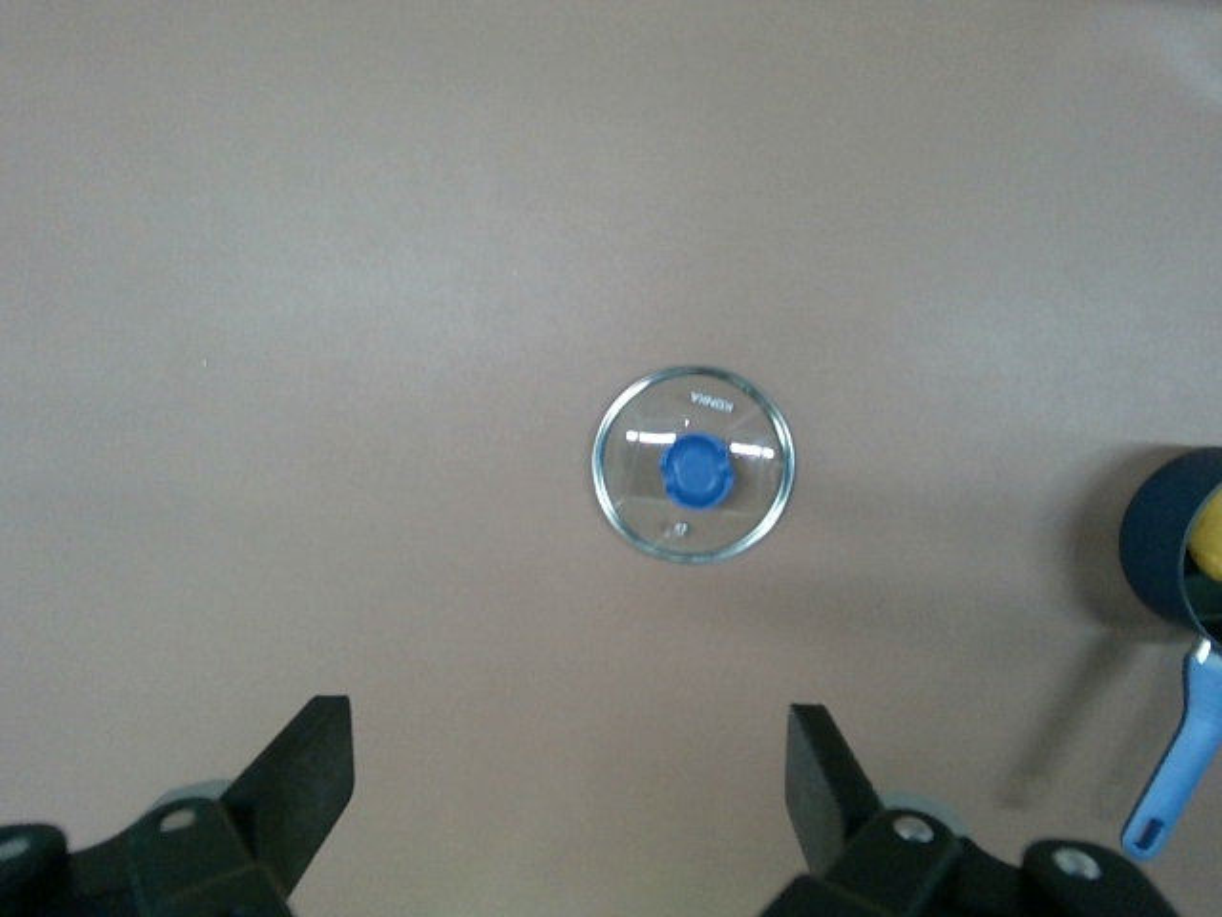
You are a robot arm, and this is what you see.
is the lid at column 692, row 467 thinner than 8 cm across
no

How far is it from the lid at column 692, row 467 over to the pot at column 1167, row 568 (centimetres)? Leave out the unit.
37.4

